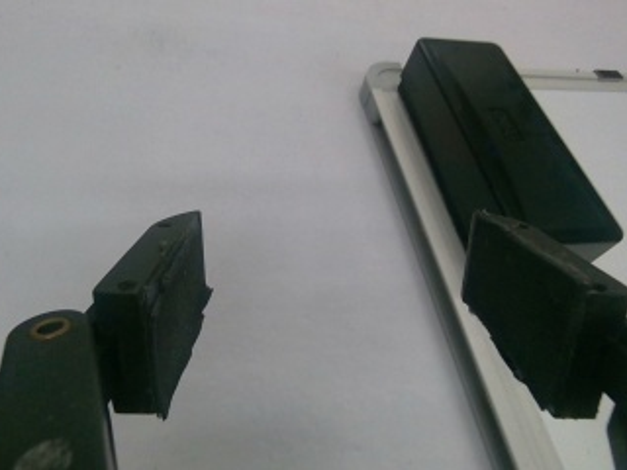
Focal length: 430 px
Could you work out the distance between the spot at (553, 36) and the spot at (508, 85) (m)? 0.175
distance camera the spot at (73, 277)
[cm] 15.2
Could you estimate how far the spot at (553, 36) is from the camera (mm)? 336
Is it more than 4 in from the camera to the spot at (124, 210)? yes
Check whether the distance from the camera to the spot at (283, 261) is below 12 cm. no
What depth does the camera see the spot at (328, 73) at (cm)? 25.2
